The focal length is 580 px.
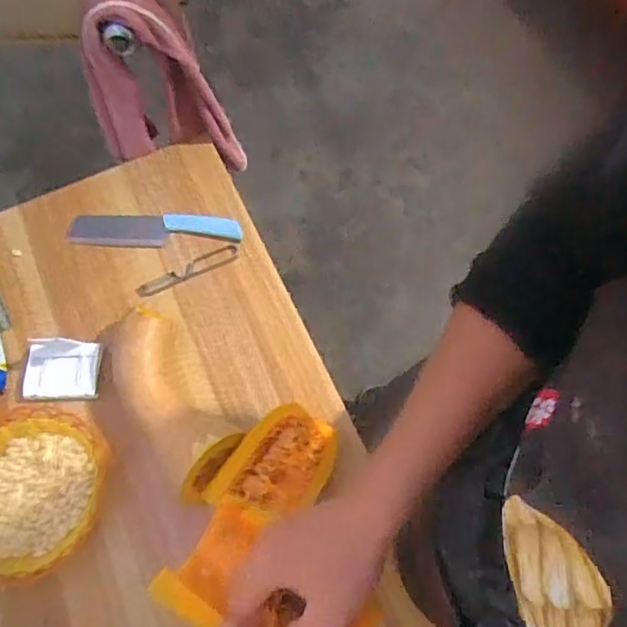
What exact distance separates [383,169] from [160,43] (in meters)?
1.20

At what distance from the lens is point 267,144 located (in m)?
1.79

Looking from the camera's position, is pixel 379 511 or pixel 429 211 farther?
pixel 429 211

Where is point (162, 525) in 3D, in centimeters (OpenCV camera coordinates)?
(-19.4, 27.3, 74.8)

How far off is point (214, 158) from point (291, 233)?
755 mm

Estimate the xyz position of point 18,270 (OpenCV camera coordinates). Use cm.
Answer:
(-44.7, -6.5, 88.1)

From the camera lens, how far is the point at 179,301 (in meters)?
0.86

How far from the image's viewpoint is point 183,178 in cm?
94.3

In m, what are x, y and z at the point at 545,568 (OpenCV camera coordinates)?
(0.115, 0.127, 0.289)

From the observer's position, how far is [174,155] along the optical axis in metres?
0.96

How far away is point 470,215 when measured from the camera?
1.86 meters

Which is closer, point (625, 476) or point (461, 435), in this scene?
point (625, 476)

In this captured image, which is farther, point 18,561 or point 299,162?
point 299,162

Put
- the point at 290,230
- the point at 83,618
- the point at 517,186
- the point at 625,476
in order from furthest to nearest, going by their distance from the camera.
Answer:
the point at 517,186 > the point at 290,230 > the point at 83,618 > the point at 625,476

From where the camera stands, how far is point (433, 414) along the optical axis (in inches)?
16.85

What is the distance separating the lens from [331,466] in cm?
72.7

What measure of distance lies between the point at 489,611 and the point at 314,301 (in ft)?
4.19

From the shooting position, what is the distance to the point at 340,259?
1.71 metres

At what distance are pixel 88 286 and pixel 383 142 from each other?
4.301 ft

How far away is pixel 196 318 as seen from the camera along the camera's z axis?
2.791 feet

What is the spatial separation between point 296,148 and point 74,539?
1.39 meters

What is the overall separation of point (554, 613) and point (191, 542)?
0.56 meters

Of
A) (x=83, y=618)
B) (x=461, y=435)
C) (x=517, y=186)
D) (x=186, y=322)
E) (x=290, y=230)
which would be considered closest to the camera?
(x=461, y=435)
